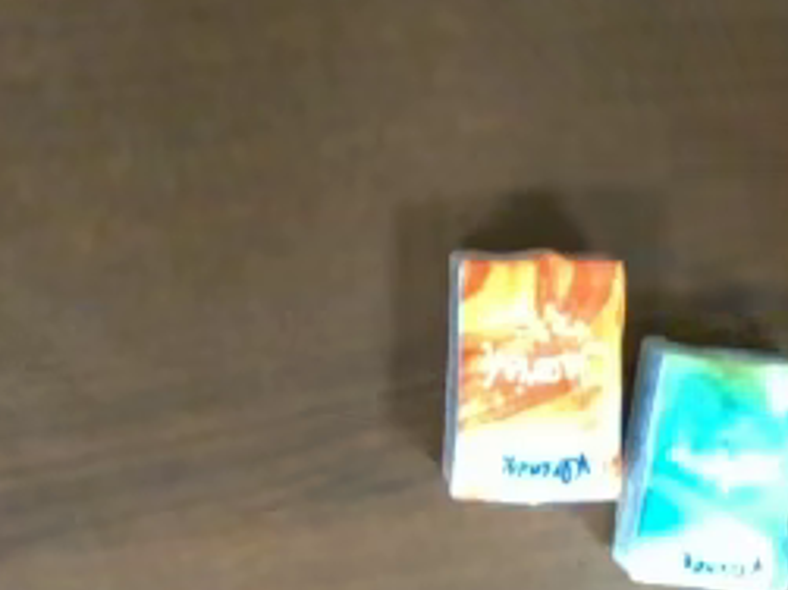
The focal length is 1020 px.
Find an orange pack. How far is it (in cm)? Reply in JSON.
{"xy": [535, 302], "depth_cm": 30.7}
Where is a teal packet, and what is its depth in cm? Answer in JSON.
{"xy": [723, 400], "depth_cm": 31.3}
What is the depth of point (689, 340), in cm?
34.4
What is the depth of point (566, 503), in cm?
34.3
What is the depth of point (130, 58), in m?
0.322
